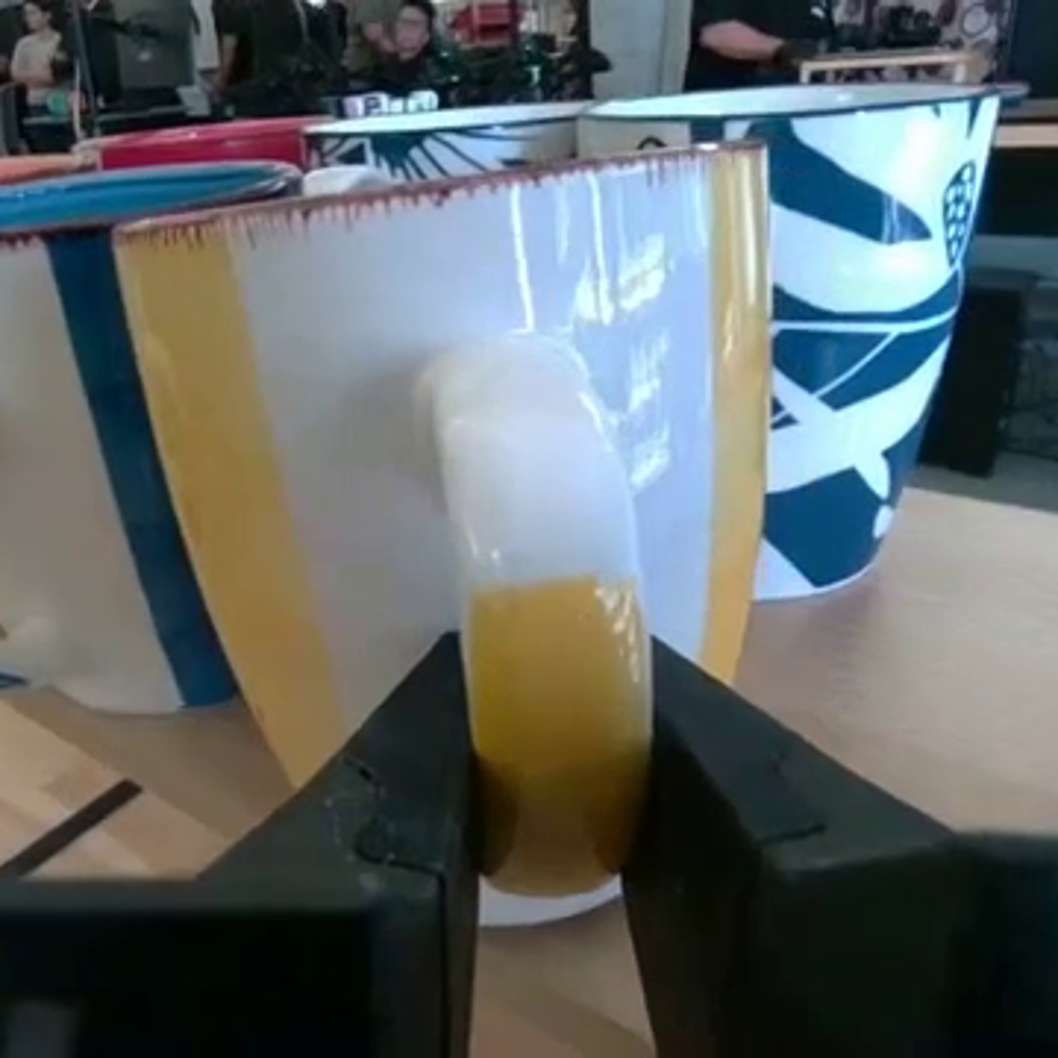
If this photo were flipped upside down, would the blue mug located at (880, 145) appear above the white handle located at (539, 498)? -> no
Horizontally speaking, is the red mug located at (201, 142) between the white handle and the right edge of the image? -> no
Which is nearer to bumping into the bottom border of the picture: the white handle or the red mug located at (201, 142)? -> the white handle
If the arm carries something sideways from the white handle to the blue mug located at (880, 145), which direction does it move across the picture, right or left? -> right
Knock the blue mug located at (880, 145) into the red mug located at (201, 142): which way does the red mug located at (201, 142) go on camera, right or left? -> left
